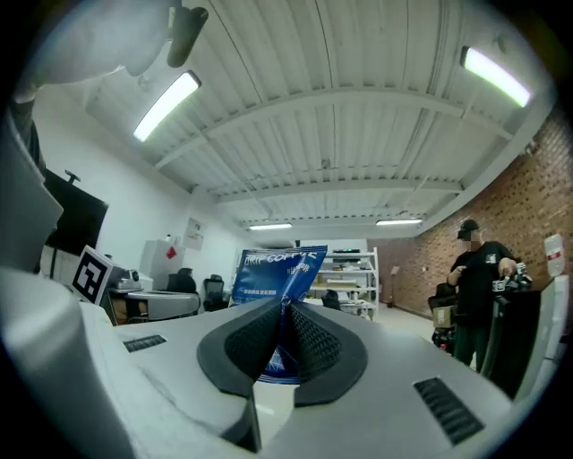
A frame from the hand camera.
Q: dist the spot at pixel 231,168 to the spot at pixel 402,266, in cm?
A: 686.3
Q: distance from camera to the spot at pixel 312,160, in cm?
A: 253.3
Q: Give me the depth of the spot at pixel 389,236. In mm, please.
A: 4307
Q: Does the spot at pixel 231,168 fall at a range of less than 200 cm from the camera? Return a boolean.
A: False
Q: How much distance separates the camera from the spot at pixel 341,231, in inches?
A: 197.9
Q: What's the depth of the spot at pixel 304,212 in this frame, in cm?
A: 480.1
